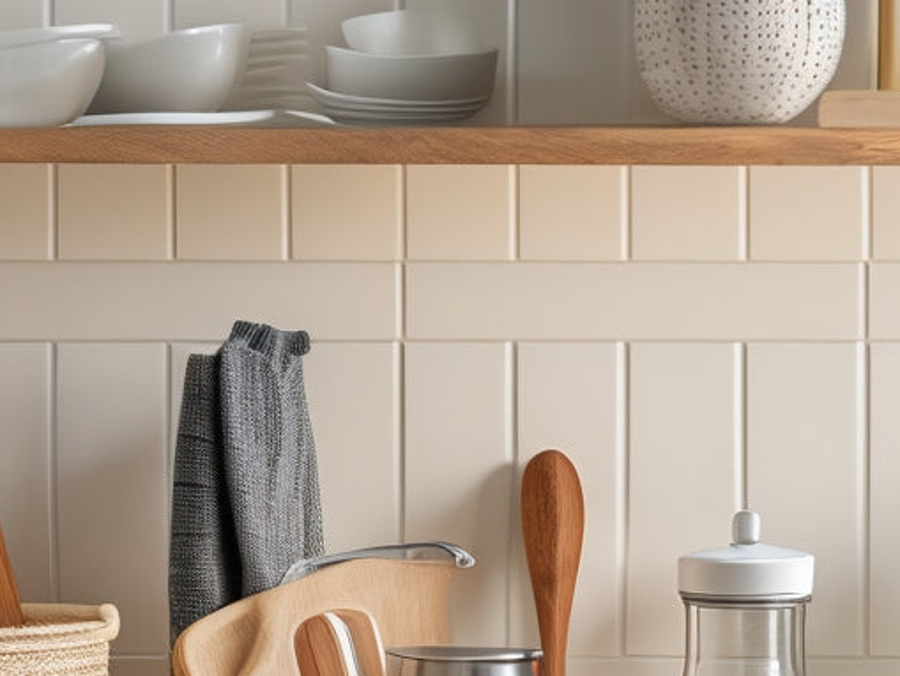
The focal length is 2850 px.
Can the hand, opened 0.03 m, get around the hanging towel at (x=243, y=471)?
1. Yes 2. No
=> 2
